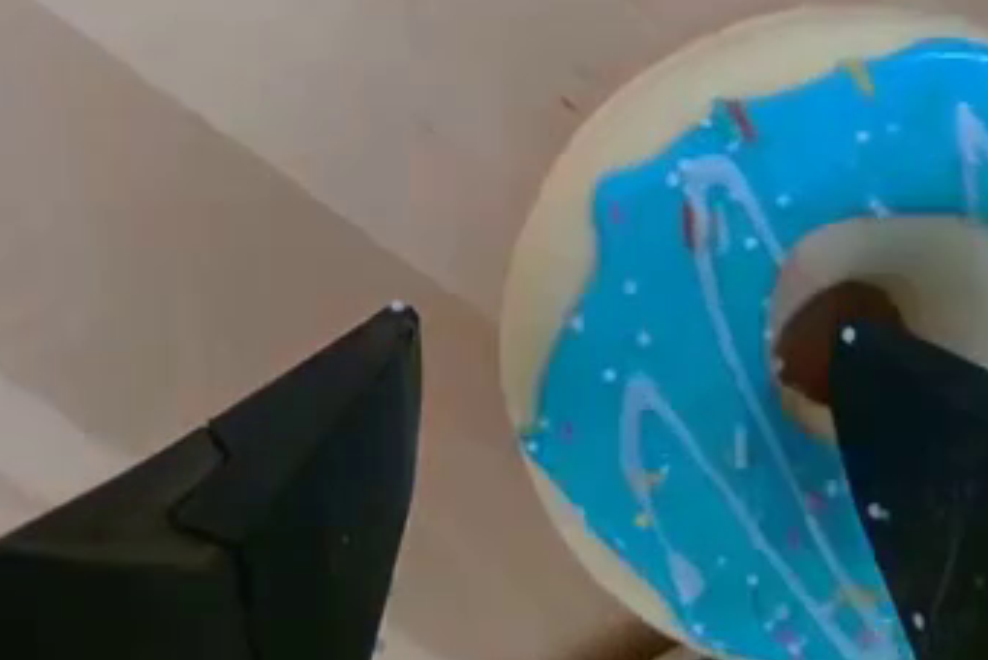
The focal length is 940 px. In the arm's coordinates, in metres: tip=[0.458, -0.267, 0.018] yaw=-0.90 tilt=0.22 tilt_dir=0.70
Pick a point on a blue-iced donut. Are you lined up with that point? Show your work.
Blue-iced donut: pixel (704, 315)
Where the gripper would land: (641, 368)
Error right in the picture ≈ 0.006 m
Error up in the picture ≈ 0.008 m
Picture right, in the arm's axes = (cos(yaw), sin(yaw)) = (cos(-0.90), sin(-0.90)) = (0.622, -0.783)
Picture up, in the arm's axes = (-sin(yaw), cos(yaw)) = (0.783, 0.622)
Move = error right × picture right + error up × picture up = 0.006 × (0.622, -0.783) + 0.008 × (0.783, 0.622) = (0.010, 0.000) m
New position = tip + move = (0.458, -0.267) + (0.010, 0.000) = (0.468, -0.267) m
Distance to move = √(0.010² + 0.000²) = 0.010 m
Lined up (within 0.02 m)? 0.010 < 0.02, so yes
